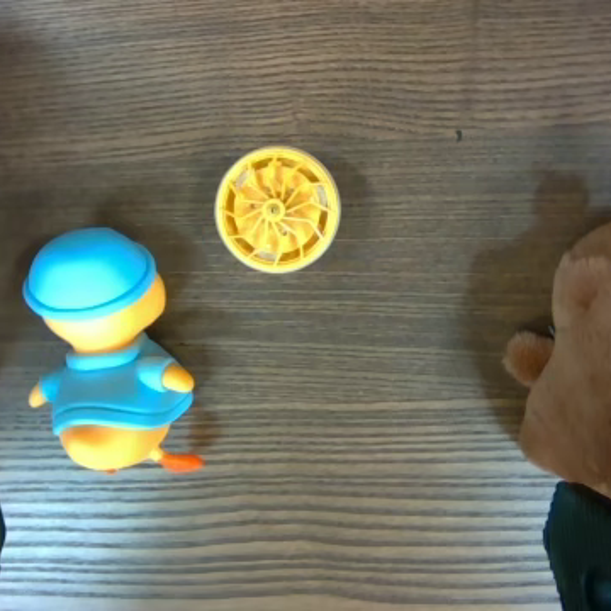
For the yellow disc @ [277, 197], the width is 5 centimetres.
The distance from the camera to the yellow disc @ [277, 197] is 22 centimetres.
